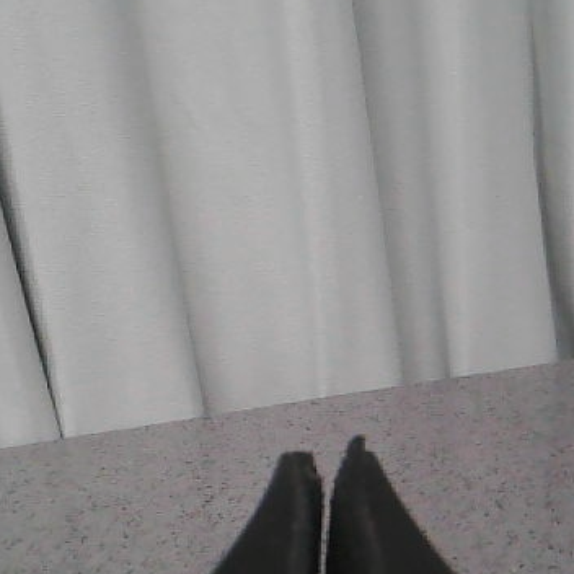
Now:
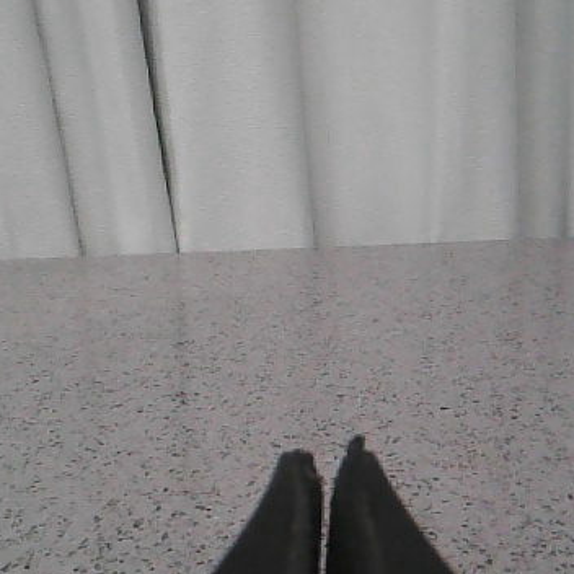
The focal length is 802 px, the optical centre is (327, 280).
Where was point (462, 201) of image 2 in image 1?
[346, 356]
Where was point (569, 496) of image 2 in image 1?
out of view
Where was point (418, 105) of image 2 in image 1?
[293, 268]
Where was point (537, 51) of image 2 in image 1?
[401, 208]
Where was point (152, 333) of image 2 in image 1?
[37, 566]
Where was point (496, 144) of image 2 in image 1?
[372, 300]
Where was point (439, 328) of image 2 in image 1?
hidden
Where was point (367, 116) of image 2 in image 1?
[245, 282]
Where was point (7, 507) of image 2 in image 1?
out of view
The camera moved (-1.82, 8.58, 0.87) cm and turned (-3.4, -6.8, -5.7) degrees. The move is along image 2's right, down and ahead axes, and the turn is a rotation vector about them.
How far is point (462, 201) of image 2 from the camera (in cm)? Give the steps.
Match in image 1: (346, 356)
Lens distortion: small
With the camera's turn undone = (346, 356) rotated by (3.4, 6.8, 5.7) degrees = (436, 315)
Disparity in y = 315 - 201 = 114 px
Pixels from centre = 315 - 280 = 35 px
Depth = (focal length · move down - pixels from centre · move ahead) / disparity = (802 · 8.58 - 35 · 0.87) / 114 = (6881.16 - 30.45) / 114 = 6850.71 / 114 = 60.1 cm
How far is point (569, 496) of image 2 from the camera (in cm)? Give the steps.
Match in image 1: out of view, so can't triangulate
Depth by eye ≈ 29.8 cm
